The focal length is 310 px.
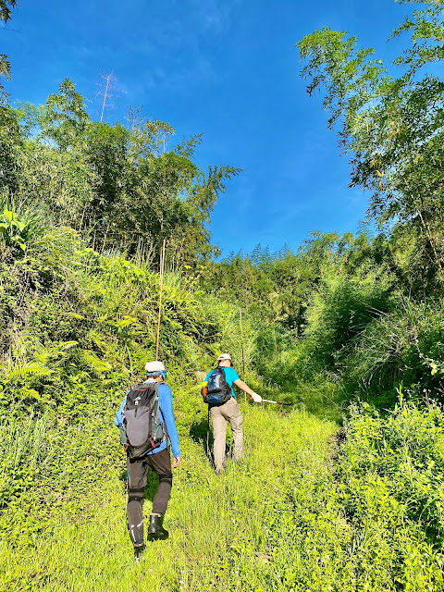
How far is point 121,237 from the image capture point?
12.3 metres

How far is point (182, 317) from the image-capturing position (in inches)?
304

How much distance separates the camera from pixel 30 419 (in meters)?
3.69

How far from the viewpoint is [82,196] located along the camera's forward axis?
9734 mm

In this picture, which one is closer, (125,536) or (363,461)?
(125,536)

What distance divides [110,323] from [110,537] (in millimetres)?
3454

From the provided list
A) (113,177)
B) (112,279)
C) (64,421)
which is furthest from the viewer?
(113,177)

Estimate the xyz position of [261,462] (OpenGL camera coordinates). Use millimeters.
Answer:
(512, -2176, -4102)

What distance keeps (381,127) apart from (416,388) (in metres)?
4.49

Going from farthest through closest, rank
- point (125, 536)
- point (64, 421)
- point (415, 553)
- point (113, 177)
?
1. point (113, 177)
2. point (64, 421)
3. point (125, 536)
4. point (415, 553)

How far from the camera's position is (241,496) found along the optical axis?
3359mm

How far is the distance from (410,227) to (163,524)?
6471 millimetres

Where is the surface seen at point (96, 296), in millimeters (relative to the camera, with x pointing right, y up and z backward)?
(-2367, -9, -5945)

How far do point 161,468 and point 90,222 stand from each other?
9847mm

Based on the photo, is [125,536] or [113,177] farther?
[113,177]

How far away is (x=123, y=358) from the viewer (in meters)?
5.72

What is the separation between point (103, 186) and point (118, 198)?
0.70 m

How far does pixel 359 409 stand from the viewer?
532 centimetres

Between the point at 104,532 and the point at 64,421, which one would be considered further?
the point at 64,421

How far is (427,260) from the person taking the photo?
20.6 ft

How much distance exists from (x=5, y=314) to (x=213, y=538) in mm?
4232

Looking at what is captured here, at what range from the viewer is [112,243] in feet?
39.1

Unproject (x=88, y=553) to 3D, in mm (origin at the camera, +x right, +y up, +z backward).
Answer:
(-1113, -2145, -2621)
